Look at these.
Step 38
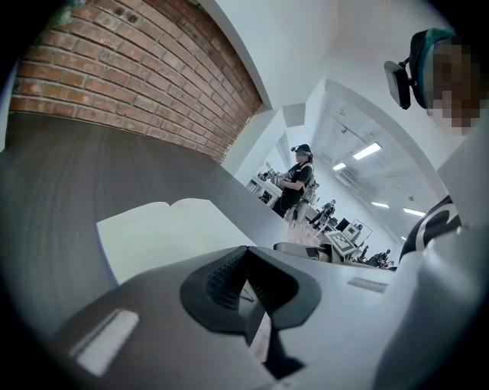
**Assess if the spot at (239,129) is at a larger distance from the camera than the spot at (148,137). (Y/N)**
Y

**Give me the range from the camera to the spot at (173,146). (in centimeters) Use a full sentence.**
The image puts the spot at (173,146) at a depth of 57.3 centimeters.

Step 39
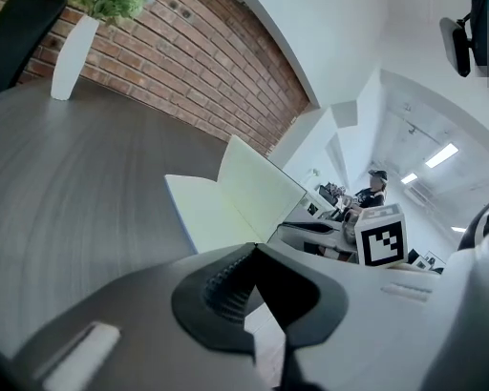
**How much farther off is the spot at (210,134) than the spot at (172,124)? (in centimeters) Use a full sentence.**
The depth offset of the spot at (210,134) relative to the spot at (172,124) is 26.4 centimeters.

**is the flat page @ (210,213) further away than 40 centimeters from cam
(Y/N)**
N

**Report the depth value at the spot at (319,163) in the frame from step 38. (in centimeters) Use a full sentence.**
Along the camera's viewing axis, the spot at (319,163) in the frame from step 38 is 427.0 centimeters out.

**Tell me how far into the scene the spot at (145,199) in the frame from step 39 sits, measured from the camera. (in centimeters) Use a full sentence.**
The spot at (145,199) in the frame from step 39 lies at roughly 20.8 centimeters from the camera.

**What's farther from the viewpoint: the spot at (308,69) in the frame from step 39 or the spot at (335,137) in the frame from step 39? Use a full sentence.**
Between the spot at (335,137) in the frame from step 39 and the spot at (308,69) in the frame from step 39, the one that lies farther from the camera is the spot at (335,137) in the frame from step 39.

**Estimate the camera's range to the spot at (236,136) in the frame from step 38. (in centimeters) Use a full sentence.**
The camera sees the spot at (236,136) in the frame from step 38 at a depth of 99.7 centimeters.

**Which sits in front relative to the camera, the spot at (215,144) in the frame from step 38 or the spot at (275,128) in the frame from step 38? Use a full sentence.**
Checking the spot at (215,144) in the frame from step 38 against the spot at (275,128) in the frame from step 38, the one with less depth is the spot at (215,144) in the frame from step 38.

